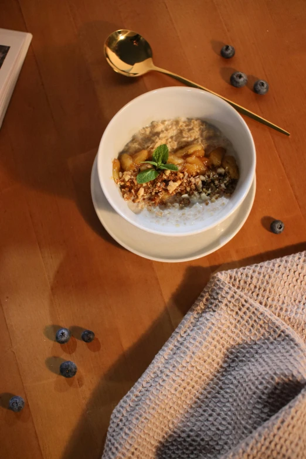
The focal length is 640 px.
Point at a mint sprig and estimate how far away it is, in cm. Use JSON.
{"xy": [156, 165], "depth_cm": 58.6}
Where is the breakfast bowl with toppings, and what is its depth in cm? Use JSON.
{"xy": [176, 160], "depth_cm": 59.3}
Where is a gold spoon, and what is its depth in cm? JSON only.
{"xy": [141, 63], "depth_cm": 64.0}
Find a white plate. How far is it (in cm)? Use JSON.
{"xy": [167, 242], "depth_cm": 60.5}
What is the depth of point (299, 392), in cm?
56.8
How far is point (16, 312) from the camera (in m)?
0.624
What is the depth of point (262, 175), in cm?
64.0
